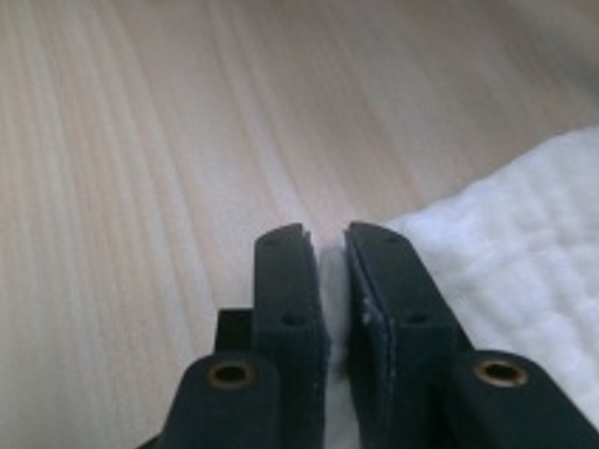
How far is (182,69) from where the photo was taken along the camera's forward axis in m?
0.15

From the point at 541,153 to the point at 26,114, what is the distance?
4.69 inches

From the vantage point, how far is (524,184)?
0.403 ft

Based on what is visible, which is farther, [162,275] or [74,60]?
[74,60]

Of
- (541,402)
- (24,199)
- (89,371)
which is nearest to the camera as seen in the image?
(541,402)

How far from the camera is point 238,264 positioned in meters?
0.12

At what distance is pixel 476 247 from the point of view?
100 mm

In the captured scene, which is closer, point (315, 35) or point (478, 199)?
point (478, 199)

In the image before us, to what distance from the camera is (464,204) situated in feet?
0.40

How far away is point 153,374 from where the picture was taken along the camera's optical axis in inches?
4.47

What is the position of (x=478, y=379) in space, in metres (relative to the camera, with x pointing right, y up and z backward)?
(0.019, -0.017, -0.067)

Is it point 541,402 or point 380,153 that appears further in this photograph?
point 380,153

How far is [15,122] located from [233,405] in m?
0.12

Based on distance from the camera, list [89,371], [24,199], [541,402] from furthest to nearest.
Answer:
[24,199] → [89,371] → [541,402]

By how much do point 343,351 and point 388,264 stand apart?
0.01 m

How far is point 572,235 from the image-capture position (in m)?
0.10

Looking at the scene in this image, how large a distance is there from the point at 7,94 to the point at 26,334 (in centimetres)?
6.8

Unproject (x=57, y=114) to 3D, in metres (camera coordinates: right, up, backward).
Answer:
(-0.059, 0.027, -0.148)

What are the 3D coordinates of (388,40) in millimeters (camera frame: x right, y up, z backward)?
(21, 43, -146)

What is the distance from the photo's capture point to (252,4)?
0.16 metres

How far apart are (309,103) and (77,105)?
0.06 metres

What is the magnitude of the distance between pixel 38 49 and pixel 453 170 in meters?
0.11

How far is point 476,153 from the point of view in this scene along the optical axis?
0.13 m
